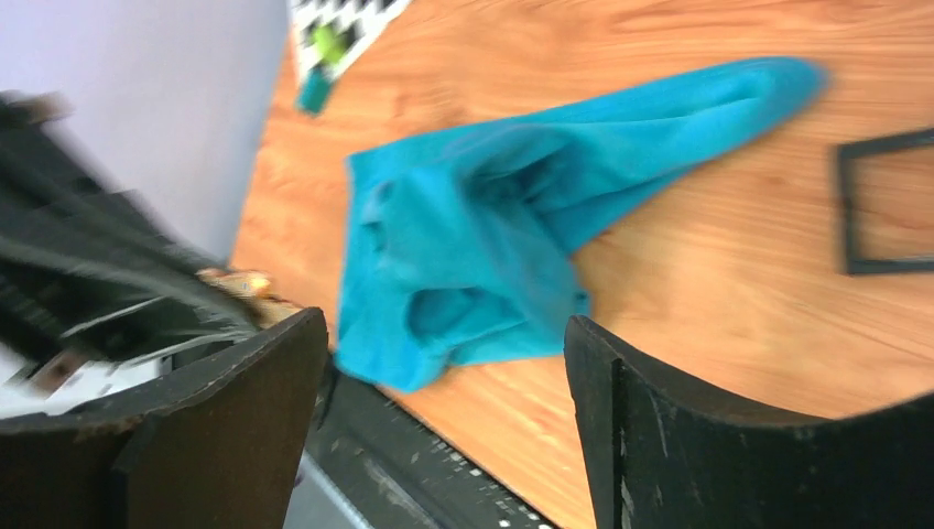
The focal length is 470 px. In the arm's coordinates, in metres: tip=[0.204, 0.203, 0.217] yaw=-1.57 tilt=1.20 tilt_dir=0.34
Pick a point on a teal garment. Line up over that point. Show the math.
Teal garment: at (471, 209)
Spot straight below the gripper: (662, 338)
Gap right in the picture ≈ -0.067 m
Gap up in the picture ≈ 0.073 m
Picture right, in the arm's axes = (cos(yaw), sin(yaw)) = (cos(-1.57), sin(-1.57)) = (0.001, -1.000)
Picture up, in the arm's axes = (-sin(yaw), cos(yaw)) = (1.000, 0.001)
Move = gap right × picture right + gap up × picture up = -0.067 × (0.001, -1.000) + 0.073 × (1.000, 0.001) = (0.073, 0.067) m
New position = tip + move = (0.204, 0.203) + (0.073, 0.067) = (0.277, 0.270) m
Distance to move = √(0.073² + 0.067²) = 0.099 m
Already lined up (within 0.02 m)? 0.099 ≥ 0.02, so no
